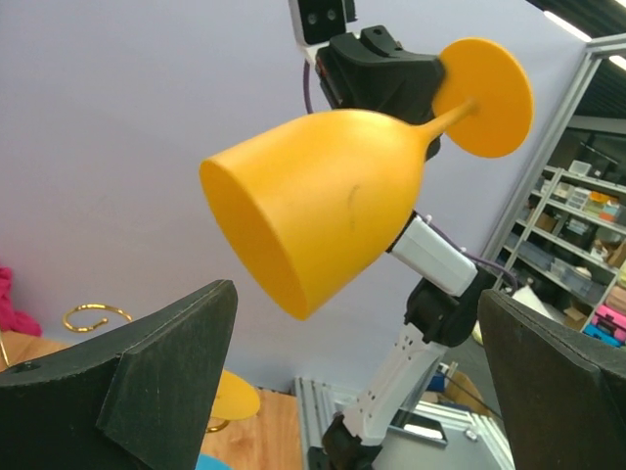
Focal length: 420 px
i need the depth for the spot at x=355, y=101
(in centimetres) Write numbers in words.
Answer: thirty-three centimetres
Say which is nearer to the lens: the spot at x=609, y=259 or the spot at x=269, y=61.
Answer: the spot at x=269, y=61
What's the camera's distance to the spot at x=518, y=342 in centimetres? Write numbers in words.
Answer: eleven centimetres
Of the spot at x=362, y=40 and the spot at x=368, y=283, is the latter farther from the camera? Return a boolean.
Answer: true
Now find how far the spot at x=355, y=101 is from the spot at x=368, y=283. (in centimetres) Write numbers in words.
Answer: sixty-five centimetres
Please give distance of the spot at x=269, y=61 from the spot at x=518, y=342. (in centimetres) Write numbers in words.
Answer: seventy-six centimetres
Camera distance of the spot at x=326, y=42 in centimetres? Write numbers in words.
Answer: thirty-seven centimetres
